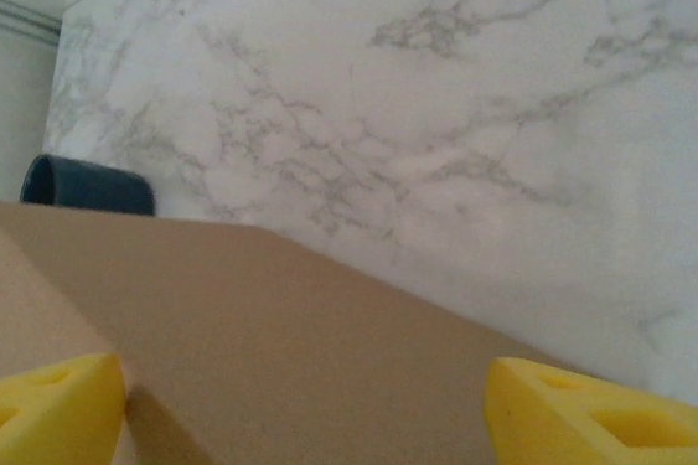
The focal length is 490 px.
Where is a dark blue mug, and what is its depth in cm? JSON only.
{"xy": [57, 180], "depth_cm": 36.8}
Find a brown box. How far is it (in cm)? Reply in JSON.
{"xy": [280, 368], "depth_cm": 11.7}
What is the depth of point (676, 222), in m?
0.171
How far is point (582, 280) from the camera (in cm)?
18.9
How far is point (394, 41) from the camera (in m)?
0.269
